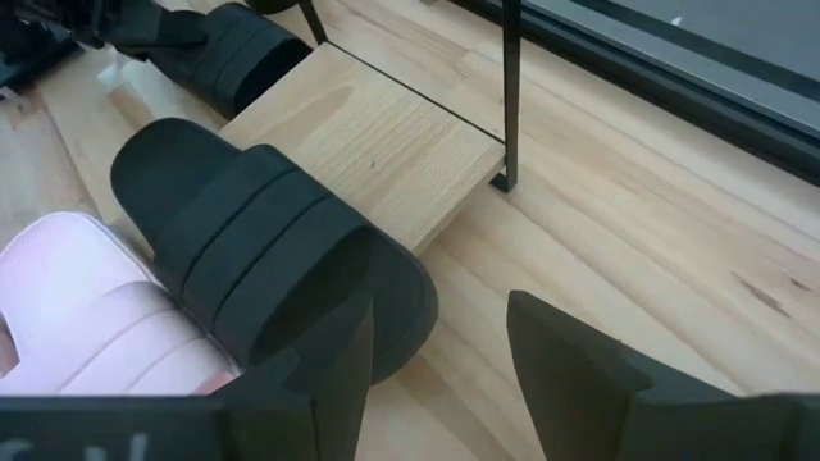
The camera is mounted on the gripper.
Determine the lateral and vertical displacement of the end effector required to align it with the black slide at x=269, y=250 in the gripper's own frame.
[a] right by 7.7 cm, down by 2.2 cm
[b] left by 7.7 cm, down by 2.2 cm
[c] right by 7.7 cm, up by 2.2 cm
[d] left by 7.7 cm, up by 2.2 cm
b
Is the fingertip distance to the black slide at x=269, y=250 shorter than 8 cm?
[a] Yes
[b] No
b
